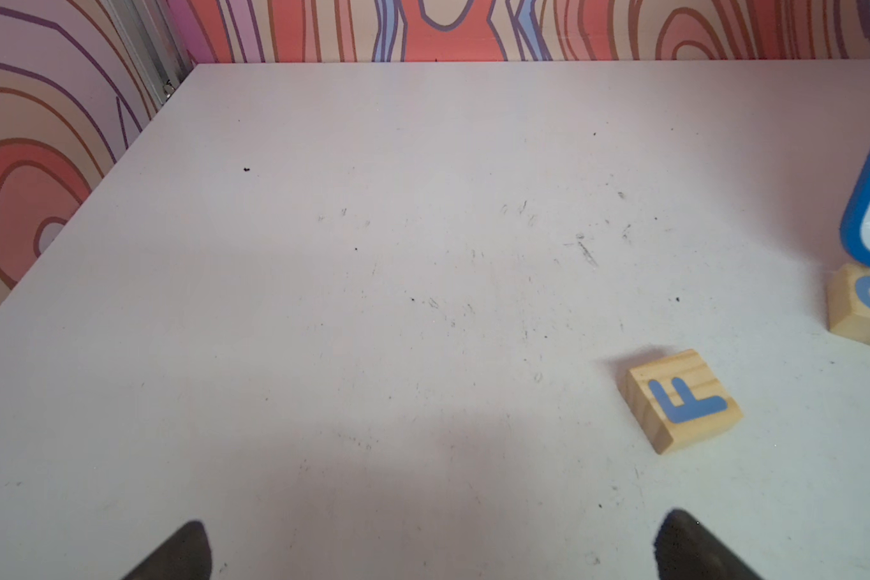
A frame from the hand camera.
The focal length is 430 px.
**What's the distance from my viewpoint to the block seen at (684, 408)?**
It's 15.7 cm away.

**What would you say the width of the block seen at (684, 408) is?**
Close to 3.3 cm.

